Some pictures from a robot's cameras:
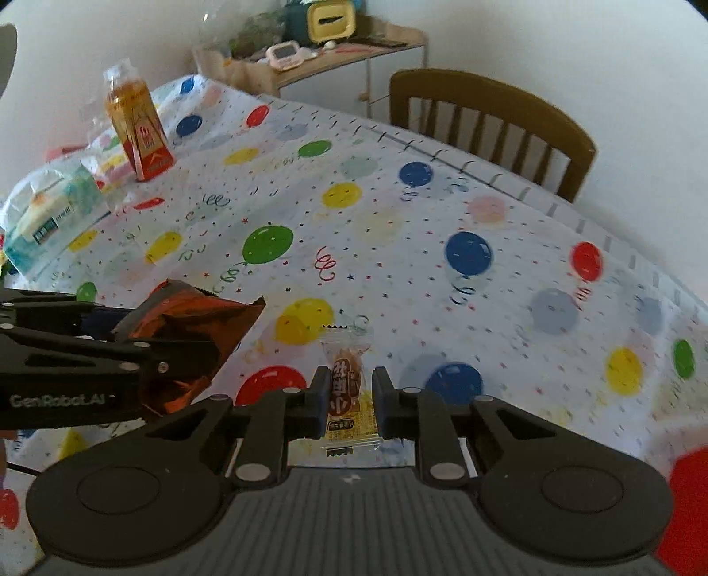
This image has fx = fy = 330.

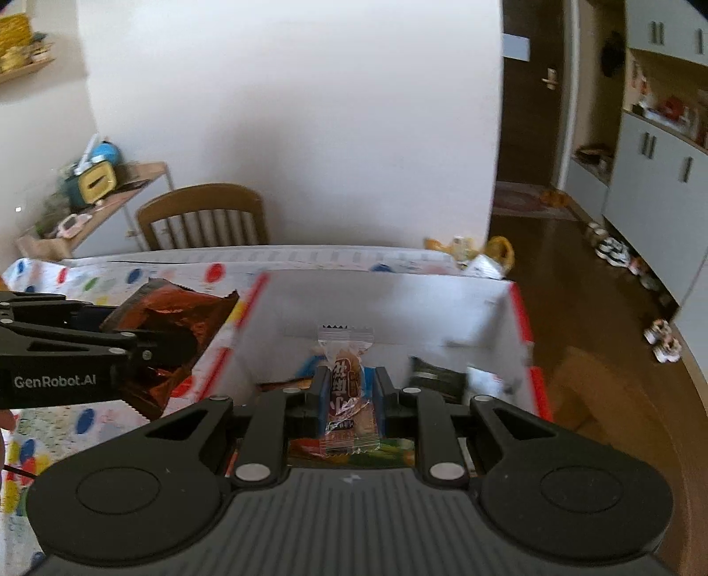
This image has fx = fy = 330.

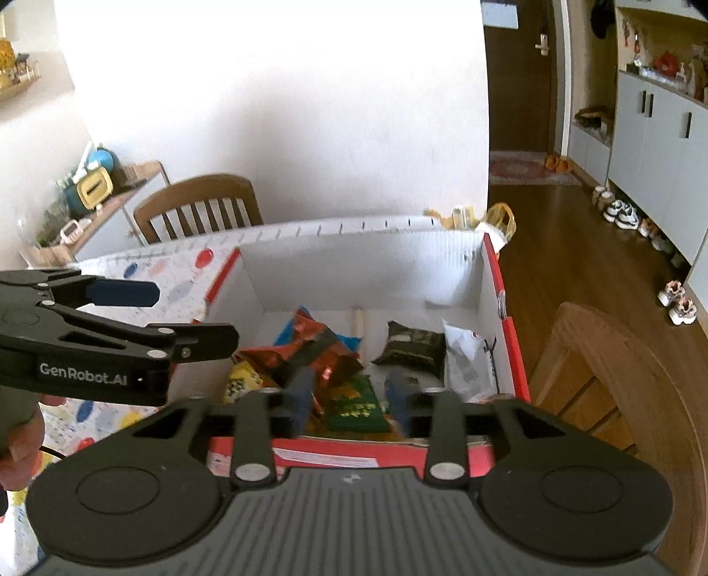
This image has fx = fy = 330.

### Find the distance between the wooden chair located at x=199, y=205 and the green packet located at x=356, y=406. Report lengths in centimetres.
89.8 cm

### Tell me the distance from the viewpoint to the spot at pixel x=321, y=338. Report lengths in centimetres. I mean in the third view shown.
26.0 cm

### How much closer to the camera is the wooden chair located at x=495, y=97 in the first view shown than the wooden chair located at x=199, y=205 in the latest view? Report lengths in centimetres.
40.6 cm

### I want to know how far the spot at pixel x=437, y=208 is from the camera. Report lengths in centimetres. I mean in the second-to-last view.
118.9 cm

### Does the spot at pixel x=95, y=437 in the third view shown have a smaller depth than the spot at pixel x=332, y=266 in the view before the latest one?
Yes

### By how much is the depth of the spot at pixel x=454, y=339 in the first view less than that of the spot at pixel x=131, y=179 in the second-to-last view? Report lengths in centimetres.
85.9 cm

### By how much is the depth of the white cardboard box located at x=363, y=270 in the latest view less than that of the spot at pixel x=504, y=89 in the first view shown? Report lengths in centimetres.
13.5 cm

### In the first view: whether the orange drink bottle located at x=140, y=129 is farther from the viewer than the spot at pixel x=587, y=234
Yes

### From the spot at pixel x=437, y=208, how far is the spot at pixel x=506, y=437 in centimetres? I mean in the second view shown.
121.7 cm

